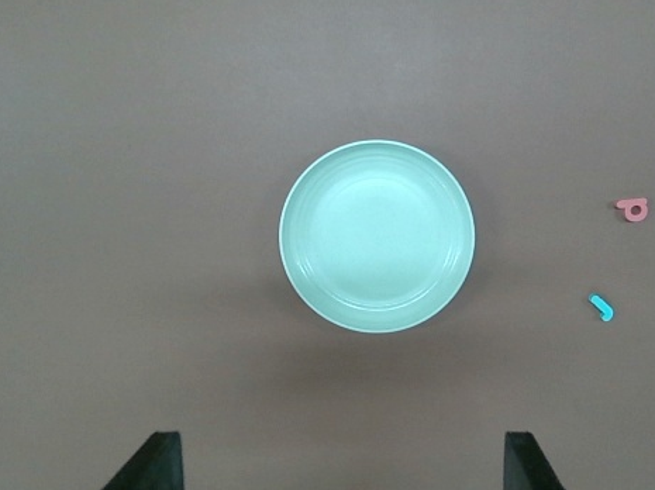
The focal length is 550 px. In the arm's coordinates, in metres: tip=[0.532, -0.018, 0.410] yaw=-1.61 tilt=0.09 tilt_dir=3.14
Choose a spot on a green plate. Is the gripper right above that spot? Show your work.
Green plate: pixel (376, 217)
Where the gripper would land: (367, 225)
Error right in the image ~ 0.010 m
Error up in the image ~ 0.007 m
Image right, in the arm's axes = (cos(yaw), sin(yaw)) = (cos(-1.61), sin(-1.61)) = (-0.039, -0.999)
Image up, in the arm's axes = (-sin(yaw), cos(yaw)) = (0.999, -0.039)
Move = error right * image right + error up * image up = 0.010 * (-0.039, -0.999) + 0.007 * (0.999, -0.039) = (0.007, -0.010) m
Target = tip + move = (0.532, -0.018) + (0.007, -0.010) = (0.539, -0.028) m
Distance to move = sqrt(0.007**2 + (-0.010)**2) = 0.012 m
Lined up (within 0.02 m)? 0.012 < 0.02, so yes
